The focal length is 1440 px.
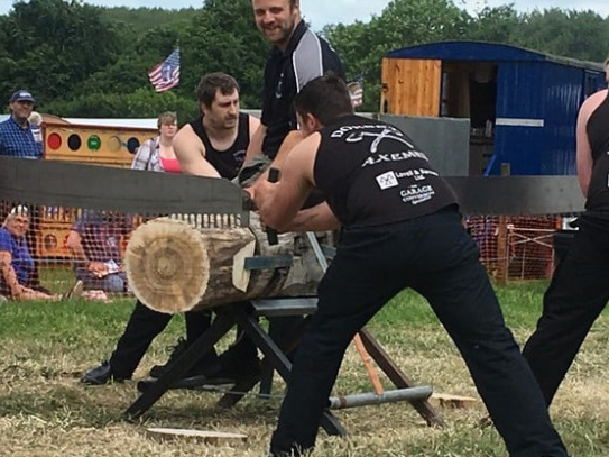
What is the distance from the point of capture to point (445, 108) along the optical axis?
23.1 metres

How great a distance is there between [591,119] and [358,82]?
17729mm

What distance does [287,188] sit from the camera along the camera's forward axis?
225 inches

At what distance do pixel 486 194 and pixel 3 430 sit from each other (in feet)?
8.79

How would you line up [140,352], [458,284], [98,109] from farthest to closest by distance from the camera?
1. [98,109]
2. [140,352]
3. [458,284]

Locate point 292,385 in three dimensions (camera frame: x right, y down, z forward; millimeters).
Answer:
(-50, 631, 5773)

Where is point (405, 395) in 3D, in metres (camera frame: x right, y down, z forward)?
(0.49, 0.82, 7.08)

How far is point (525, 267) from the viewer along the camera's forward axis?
695 inches

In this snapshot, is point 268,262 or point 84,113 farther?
point 84,113

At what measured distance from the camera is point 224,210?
626cm

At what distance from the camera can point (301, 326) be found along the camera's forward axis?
7107 millimetres

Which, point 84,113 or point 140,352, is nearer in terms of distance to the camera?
point 140,352

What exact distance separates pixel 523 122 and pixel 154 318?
1410 centimetres

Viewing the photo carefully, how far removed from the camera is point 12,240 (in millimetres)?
12840

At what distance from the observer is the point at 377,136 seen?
5.64 metres

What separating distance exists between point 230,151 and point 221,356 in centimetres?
120

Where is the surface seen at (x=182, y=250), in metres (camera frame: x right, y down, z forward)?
(-0.57, 0.10, 6.64)

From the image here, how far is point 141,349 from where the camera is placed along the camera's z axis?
8.10m

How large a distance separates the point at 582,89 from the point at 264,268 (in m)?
15.8

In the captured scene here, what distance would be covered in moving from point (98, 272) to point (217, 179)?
7.32 meters

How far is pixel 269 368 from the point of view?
7.46 metres

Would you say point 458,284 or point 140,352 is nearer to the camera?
point 458,284

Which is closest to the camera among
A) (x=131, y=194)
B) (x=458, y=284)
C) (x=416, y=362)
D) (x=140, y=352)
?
(x=458, y=284)
